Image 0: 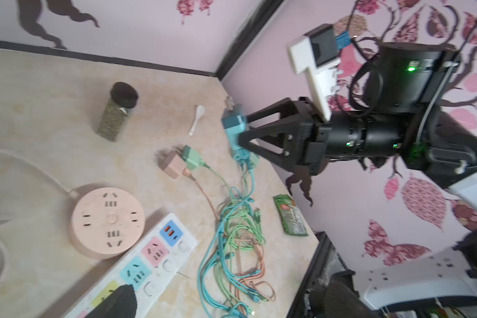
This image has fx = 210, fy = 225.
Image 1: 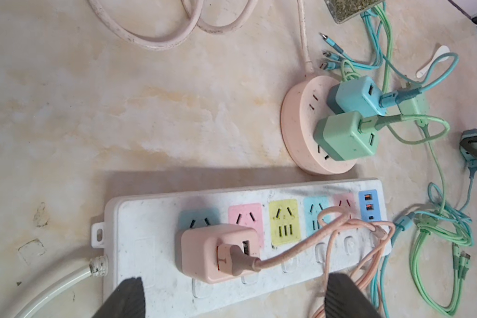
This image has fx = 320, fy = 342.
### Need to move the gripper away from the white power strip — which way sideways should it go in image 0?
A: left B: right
B

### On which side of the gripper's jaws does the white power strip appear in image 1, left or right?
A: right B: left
B

